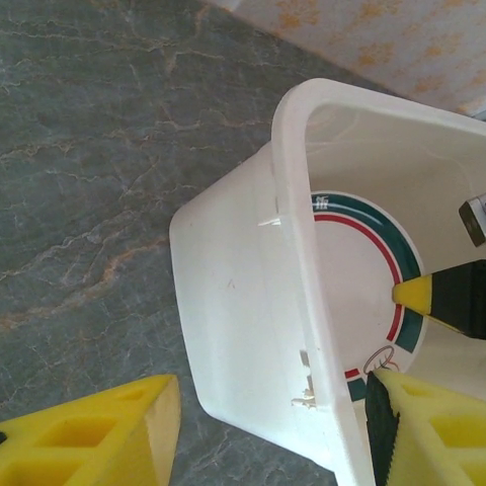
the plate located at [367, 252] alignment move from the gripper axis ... Right 8.5 cm; down 9.4 cm.
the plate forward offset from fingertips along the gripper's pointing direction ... 25.8 cm.
